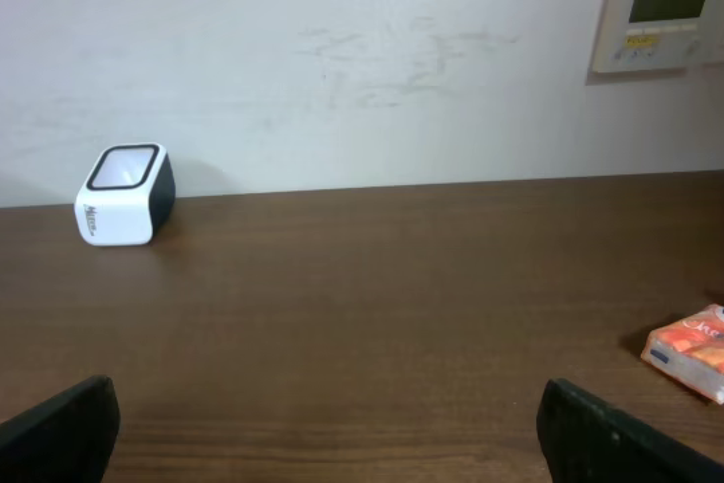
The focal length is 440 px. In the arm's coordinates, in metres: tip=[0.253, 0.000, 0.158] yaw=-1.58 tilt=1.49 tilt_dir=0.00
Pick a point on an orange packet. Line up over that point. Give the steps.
Orange packet: at (703, 349)
Going straight down, the gripper lands: below the picture
Error right in the picture ≈ 0.245 m
Error up in the picture ≈ 0.154 m
Picture right, in the arm's axes = (cos(yaw), sin(yaw)) = (cos(-1.58), sin(-1.58)) = (-0.009, -1.000)
Picture up, in the arm's axes = (-sin(yaw), cos(yaw)) = (1.000, -0.009)
Move = error right × picture right + error up × picture up = 0.245 × (-0.009, -1.000) + 0.154 × (1.000, -0.009) = (0.152, -0.246) m
Goal = tip + move = (0.253, 0.000) + (0.152, -0.246) = (0.405, -0.246) m
Length of the move = √(0.152² + (-0.246)²) = 0.289 m
Lined up to begin with (within 0.02 m)? 0.289 ≥ 0.02, so no
